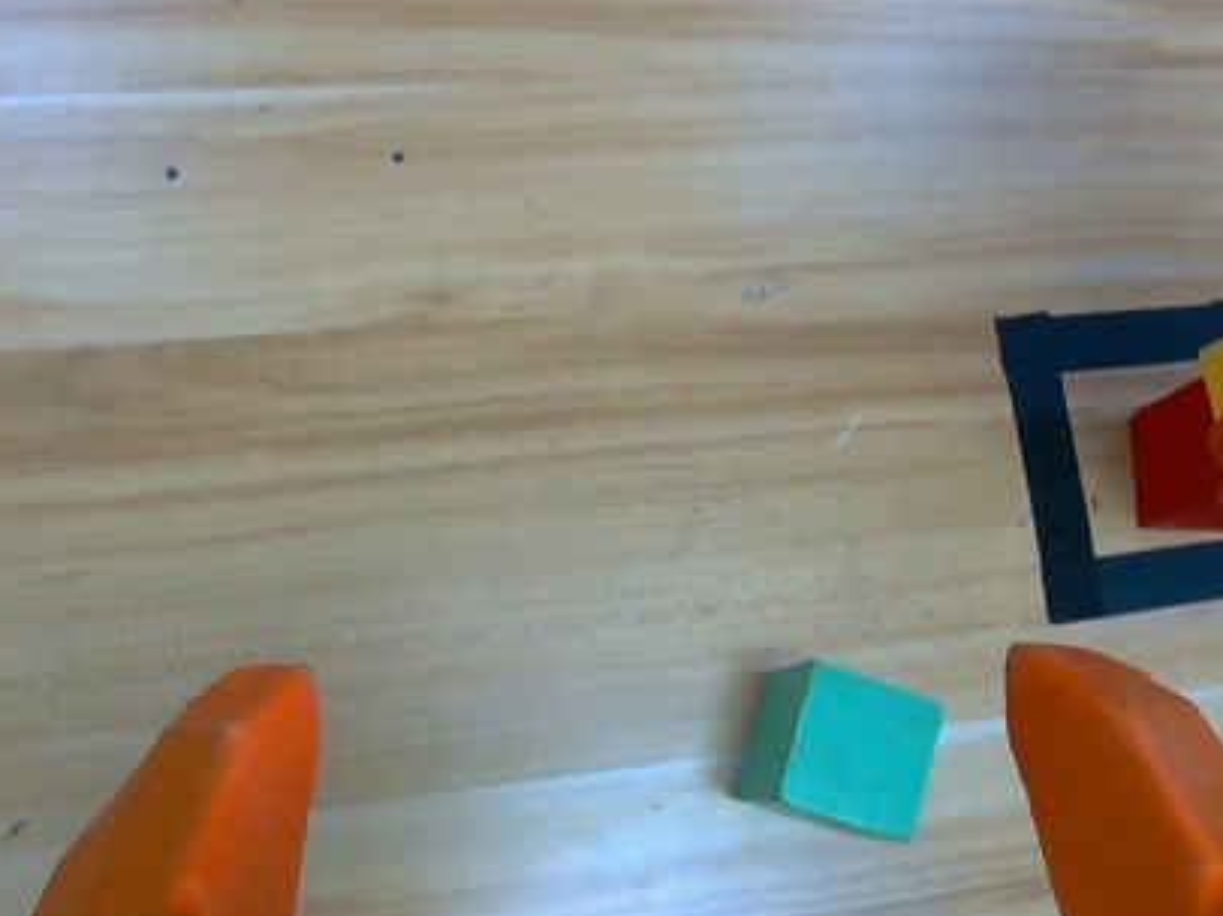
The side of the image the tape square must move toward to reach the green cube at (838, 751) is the left.
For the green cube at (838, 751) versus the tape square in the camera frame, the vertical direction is down.
